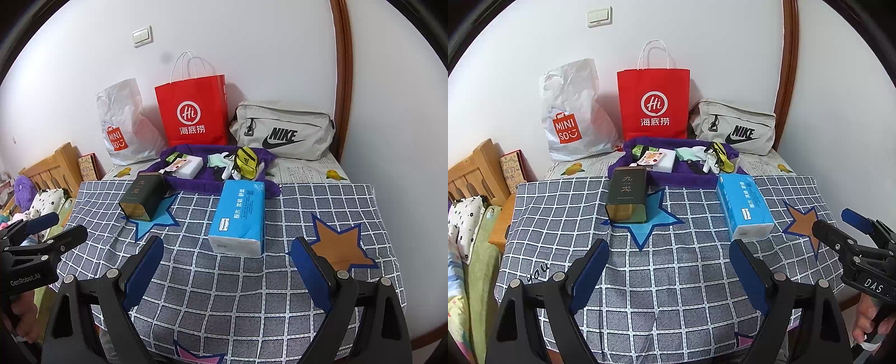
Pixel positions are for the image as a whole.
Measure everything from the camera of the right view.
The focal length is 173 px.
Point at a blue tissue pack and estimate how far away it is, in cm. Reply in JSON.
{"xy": [745, 208], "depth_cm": 31.3}
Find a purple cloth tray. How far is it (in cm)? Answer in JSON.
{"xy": [672, 178], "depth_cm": 42.4}
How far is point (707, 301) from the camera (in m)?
0.24
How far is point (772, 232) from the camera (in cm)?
33.0
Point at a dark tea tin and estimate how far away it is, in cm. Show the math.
Position in the image: (627, 195)
Endpoints: (607, 194), (646, 195)
Apparent size = sqrt((646 - 607)**2 + (195 - 194)**2) = 39 px
Actual size ~ 7.9 cm
Depth = focal length * actual size / apparent size = 173 * 7.9 / 39 = 35.0 cm
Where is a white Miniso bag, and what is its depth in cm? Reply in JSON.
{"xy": [571, 112], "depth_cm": 39.2}
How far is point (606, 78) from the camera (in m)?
0.50
